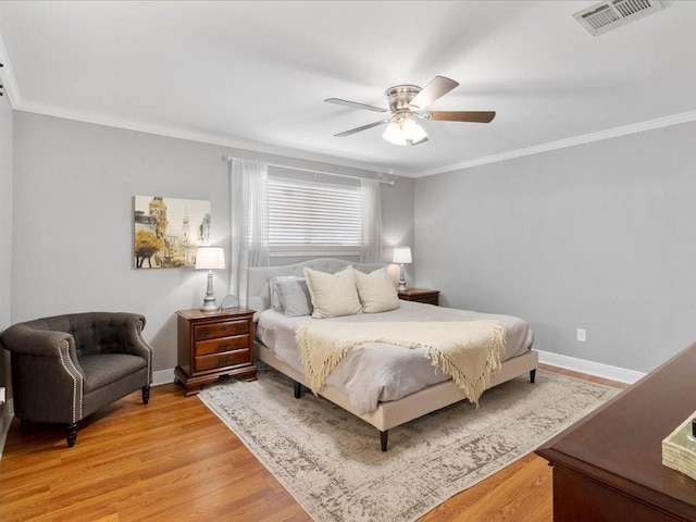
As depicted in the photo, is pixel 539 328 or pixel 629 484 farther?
pixel 539 328

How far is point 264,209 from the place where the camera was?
4176 mm

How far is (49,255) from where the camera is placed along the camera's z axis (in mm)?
3072

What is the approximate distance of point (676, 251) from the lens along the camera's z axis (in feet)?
10.9

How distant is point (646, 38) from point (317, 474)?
3.11 meters

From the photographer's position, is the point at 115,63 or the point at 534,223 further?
the point at 534,223

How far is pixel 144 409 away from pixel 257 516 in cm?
172

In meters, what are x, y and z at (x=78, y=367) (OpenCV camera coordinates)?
(-1.84, 0.72, 2.51)

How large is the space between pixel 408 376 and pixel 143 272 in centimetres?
269

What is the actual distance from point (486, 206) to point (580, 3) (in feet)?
10.2

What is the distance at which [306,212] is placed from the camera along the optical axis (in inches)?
181

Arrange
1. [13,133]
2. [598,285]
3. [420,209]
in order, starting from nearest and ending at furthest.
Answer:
[13,133] → [598,285] → [420,209]

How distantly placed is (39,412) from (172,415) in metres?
0.84

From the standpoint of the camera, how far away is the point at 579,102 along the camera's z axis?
298cm

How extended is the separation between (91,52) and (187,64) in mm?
537

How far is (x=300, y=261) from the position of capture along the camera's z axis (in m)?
4.57

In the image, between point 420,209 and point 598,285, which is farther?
point 420,209

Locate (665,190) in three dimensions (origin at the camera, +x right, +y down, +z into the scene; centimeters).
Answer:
(290, -64, 337)

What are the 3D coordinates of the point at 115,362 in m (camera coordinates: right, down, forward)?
(-1.79, 0.78, 2.83)

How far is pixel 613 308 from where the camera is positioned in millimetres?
3697

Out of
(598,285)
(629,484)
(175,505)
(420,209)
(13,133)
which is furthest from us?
(420,209)

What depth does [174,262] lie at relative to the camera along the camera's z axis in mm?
3635

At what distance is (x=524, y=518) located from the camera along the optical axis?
1810 mm
